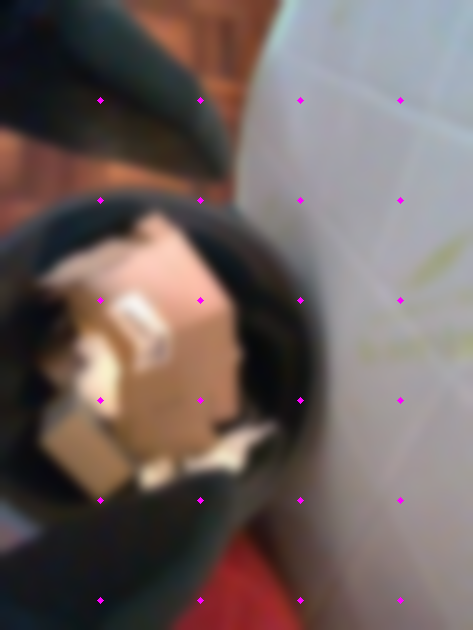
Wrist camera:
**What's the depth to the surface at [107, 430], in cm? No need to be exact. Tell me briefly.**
45 centimetres, roughly.

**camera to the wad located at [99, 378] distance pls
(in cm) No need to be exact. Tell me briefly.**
47 centimetres from the camera.

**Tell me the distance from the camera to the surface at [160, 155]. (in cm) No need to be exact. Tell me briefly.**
Approximately 8 centimetres.

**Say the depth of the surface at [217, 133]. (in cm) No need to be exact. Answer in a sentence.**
I'd say 8 centimetres.

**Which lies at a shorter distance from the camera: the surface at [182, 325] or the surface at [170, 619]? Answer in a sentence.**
The surface at [170, 619] is nearer the lens.

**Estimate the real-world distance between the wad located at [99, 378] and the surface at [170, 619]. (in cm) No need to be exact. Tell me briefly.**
Straight line: 42 centimetres.

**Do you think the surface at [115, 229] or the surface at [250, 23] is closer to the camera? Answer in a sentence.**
Pretty sure it's the surface at [115, 229].

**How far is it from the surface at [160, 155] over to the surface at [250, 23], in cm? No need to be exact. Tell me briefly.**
About 87 centimetres apart.

